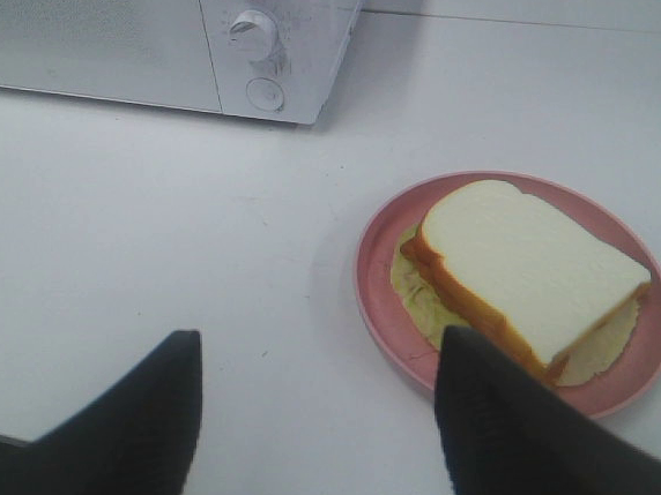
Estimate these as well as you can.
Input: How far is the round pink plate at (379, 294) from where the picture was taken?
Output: 416 mm
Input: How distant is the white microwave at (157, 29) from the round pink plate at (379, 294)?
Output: 297 mm
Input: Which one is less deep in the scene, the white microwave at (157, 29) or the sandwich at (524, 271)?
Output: The sandwich
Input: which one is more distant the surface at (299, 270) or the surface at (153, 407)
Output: The surface at (299, 270)
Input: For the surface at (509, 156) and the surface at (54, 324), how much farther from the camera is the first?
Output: 109 mm
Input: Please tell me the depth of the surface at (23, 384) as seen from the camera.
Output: 390 mm
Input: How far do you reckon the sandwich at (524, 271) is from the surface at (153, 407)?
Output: 327 mm
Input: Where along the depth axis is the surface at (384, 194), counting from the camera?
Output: 499 mm
